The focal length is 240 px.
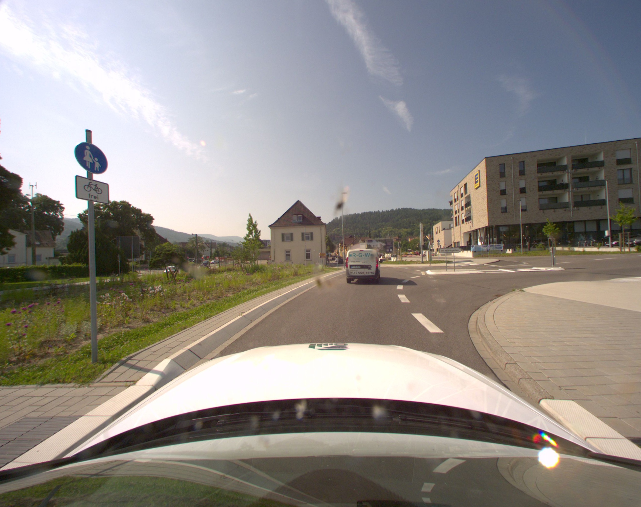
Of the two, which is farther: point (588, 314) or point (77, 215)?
point (77, 215)

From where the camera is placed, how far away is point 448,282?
12.7 meters

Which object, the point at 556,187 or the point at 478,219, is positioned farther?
the point at 478,219

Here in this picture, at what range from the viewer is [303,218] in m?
51.5

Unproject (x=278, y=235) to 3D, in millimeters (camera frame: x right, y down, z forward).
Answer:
(-9880, -3424, 50638)

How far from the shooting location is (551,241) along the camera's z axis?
1312 inches

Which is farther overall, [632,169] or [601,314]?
[632,169]

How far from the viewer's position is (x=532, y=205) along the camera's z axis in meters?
40.8

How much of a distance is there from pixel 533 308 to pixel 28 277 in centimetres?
4575

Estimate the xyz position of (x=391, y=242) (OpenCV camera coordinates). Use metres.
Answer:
(15.34, -2.15, 55.10)

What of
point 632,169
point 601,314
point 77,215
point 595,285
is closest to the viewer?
point 601,314

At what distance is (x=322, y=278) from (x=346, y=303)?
7633 mm

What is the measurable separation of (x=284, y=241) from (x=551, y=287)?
1773 inches

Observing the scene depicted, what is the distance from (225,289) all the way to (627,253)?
112 feet

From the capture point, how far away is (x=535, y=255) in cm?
3309

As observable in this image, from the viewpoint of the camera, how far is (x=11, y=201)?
25125mm

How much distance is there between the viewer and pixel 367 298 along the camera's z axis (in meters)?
8.35

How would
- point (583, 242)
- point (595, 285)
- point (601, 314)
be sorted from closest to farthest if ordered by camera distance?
point (601, 314) < point (595, 285) < point (583, 242)

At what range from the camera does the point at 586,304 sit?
6129 millimetres

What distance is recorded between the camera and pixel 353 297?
27.5ft

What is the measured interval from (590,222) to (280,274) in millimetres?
53619

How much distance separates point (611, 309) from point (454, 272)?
42.7 ft

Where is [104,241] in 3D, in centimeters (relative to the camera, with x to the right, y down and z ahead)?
(-3455, -165, 3759)
